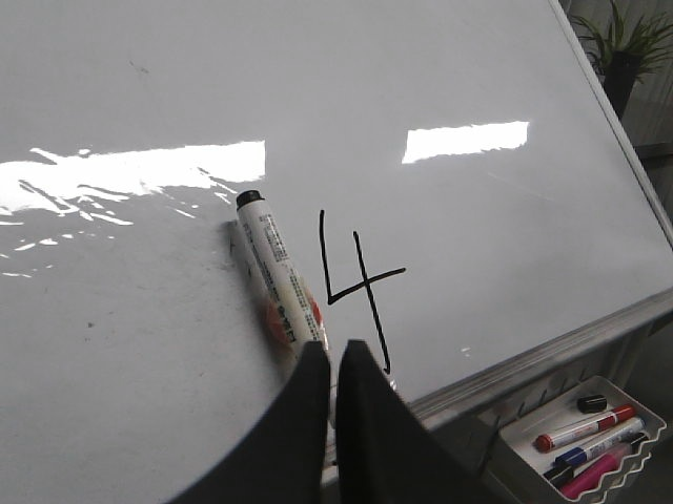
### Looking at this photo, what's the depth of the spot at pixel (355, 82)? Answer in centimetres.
37.3

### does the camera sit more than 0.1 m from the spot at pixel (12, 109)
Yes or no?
Yes.

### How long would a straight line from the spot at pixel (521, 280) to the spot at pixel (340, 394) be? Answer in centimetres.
32.7

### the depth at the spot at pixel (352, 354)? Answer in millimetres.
104

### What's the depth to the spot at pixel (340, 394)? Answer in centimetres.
9.9

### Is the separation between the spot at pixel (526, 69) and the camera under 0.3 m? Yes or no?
No.

